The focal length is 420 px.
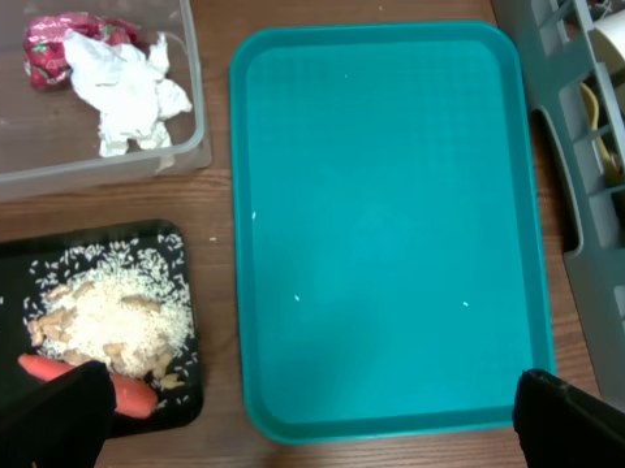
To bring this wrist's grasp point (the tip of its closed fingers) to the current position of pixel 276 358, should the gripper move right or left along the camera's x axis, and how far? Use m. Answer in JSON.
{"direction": "left", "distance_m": 0.035}

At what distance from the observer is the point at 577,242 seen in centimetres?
41.3

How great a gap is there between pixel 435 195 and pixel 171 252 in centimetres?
27.3

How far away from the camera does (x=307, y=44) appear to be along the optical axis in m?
0.445

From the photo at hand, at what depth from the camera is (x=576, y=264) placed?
41.7 cm

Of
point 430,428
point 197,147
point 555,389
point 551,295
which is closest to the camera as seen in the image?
point 555,389

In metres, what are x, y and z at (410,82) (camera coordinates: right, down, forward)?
(0.104, -0.160, 0.446)

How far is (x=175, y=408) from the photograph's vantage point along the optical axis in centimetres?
40.4

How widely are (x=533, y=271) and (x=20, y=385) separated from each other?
51.4 cm

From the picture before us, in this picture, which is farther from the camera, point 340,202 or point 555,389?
point 340,202

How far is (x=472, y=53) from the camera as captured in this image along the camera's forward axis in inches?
17.76

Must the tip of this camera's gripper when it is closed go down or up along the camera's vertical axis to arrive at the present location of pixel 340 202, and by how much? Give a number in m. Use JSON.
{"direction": "up", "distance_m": 0.066}

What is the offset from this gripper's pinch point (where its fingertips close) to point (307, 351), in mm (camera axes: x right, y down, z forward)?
(-4, 82, 320)

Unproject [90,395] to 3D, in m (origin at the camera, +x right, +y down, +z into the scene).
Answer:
(-0.046, 0.033, 0.086)

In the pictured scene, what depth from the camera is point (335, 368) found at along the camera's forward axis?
1.359ft

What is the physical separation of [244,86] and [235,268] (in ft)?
0.617

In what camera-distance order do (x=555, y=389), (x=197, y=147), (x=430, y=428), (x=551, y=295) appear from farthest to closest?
(x=551, y=295) → (x=430, y=428) → (x=197, y=147) → (x=555, y=389)

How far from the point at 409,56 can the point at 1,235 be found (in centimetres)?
45.6

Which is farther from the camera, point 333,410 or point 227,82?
point 227,82

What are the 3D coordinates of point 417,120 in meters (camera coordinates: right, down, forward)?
(0.110, -0.119, 0.442)

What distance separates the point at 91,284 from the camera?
0.410 m

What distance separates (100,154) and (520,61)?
0.438 m

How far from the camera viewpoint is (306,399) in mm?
410

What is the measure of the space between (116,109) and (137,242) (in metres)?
0.129

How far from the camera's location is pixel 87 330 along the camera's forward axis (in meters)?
0.399

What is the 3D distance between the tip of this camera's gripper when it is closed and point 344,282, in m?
0.329

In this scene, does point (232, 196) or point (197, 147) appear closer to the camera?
point (197, 147)
